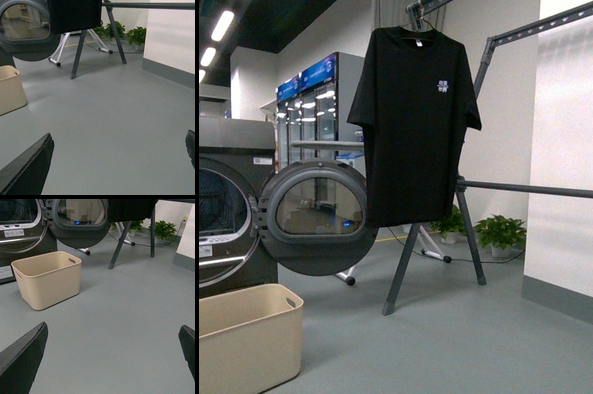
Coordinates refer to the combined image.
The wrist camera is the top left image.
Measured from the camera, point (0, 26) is 44.2 in away.
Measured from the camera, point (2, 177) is 2.6 in away.
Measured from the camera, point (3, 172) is 2.6 in away.
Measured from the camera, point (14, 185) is 2.5 in away.
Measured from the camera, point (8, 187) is 2.4 in away.
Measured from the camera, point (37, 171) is 3.2 in away.
